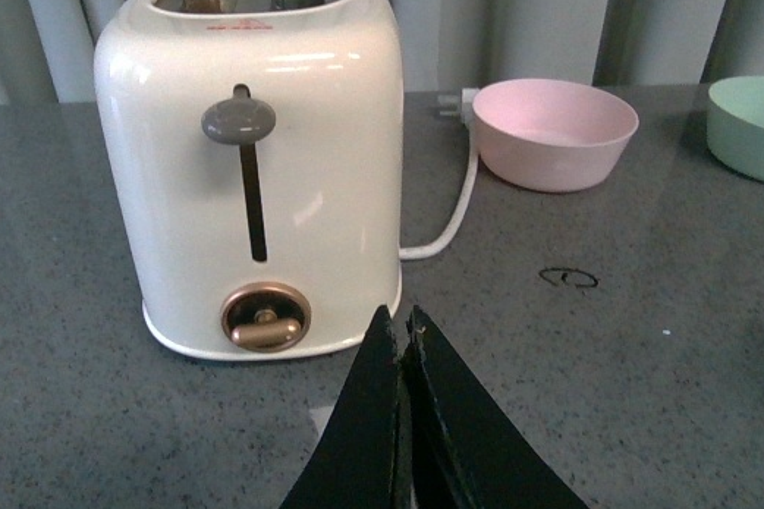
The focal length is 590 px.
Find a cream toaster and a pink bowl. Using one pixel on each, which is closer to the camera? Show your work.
Cream toaster: pixel (251, 118), depth ≈ 18.3 cm
Pink bowl: pixel (563, 154), depth ≈ 38.4 cm
Depths: 18.3 < 38.4
Answer: cream toaster
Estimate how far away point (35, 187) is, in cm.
43.6
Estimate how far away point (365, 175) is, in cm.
22.9
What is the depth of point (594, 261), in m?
0.35
